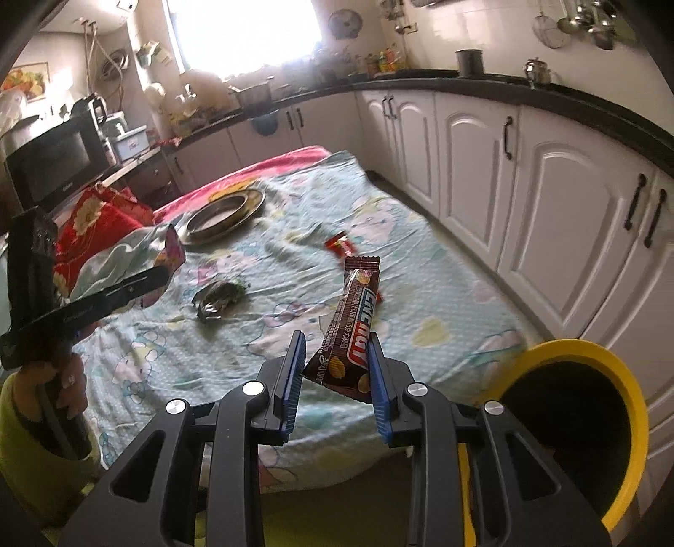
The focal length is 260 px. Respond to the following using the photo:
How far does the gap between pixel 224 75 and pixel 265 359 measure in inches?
84.53

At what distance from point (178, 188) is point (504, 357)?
5.727ft

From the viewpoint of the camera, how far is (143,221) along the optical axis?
1.684 feet

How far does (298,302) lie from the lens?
0.899 feet

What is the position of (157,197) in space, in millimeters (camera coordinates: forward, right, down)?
(1155, -996, -442)

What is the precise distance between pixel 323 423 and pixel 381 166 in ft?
5.296

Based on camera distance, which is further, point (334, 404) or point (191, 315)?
point (191, 315)

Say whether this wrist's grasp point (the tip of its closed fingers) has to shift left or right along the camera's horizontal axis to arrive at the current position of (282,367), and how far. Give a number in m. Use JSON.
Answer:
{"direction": "left", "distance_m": 0.021}

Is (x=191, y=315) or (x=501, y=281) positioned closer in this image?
(x=191, y=315)

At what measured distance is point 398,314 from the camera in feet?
0.777

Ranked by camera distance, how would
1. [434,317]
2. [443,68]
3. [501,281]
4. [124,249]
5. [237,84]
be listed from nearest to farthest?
[434,317] < [124,249] < [501,281] < [443,68] < [237,84]

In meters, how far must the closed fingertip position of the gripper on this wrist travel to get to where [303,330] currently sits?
0.122

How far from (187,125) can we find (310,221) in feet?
6.109

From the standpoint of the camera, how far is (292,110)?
1.337 m

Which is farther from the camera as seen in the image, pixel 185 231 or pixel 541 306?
pixel 541 306

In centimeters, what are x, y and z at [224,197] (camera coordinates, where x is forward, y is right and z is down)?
(52.1, -24.7, -17.6)

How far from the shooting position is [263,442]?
0.066 metres

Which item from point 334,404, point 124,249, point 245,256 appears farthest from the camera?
point 124,249

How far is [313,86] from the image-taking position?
64.30 inches

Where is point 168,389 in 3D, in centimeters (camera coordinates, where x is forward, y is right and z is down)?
(21.0, -17.4, 11.8)

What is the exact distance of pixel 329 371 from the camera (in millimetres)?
104

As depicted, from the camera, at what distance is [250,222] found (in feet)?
1.396

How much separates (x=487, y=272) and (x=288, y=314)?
2.985 ft

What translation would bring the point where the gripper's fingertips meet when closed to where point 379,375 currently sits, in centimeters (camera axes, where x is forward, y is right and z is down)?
(-4.0, 1.5, 0.0)

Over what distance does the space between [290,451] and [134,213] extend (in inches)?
26.07

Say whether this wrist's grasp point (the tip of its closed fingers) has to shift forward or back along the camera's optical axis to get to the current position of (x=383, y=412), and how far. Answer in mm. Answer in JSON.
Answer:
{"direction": "back", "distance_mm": 55}

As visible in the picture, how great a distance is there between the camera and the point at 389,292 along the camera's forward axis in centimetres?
25.8
